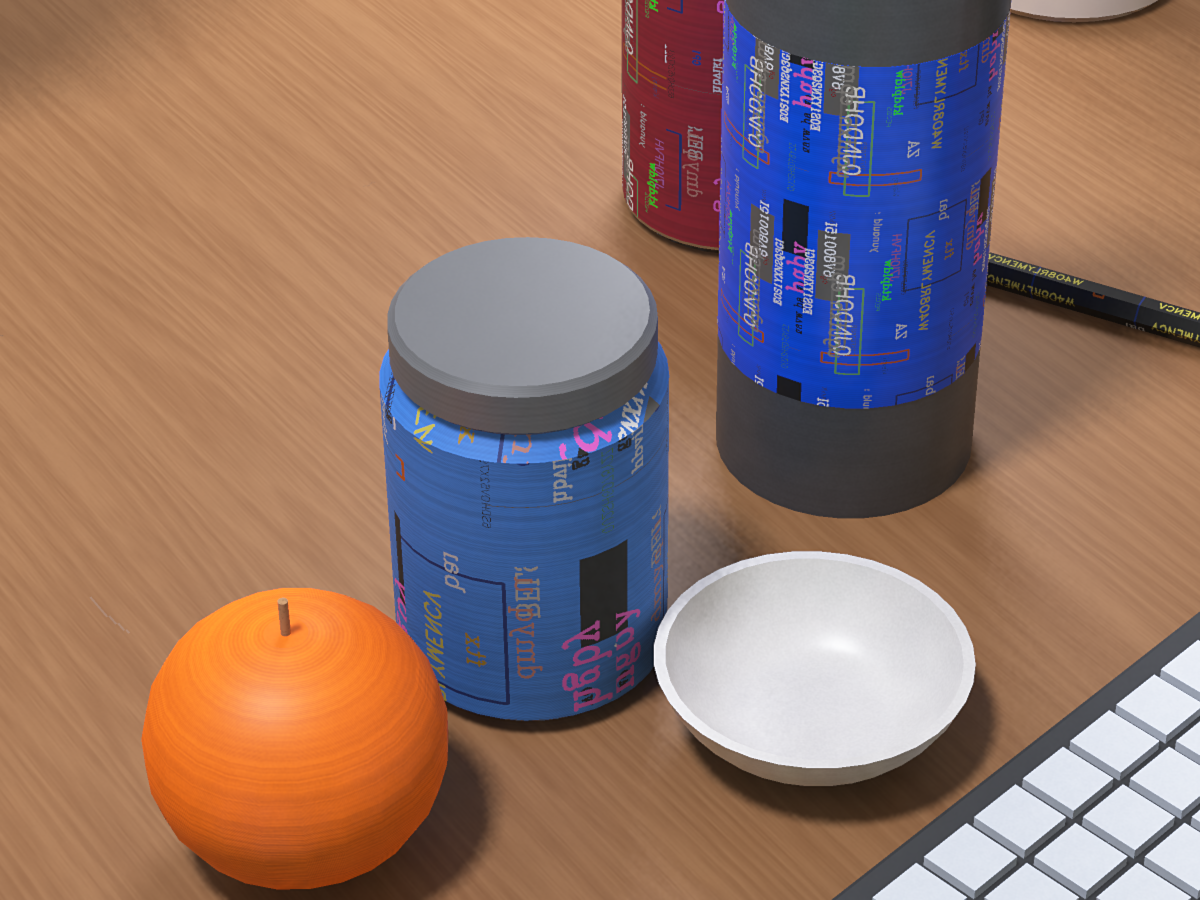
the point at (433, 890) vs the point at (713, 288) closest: the point at (433, 890)
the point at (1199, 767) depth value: 743 mm
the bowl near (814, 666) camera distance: 793 mm
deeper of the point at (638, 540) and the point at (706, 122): the point at (706, 122)
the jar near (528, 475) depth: 724 mm
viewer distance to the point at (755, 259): 808 mm
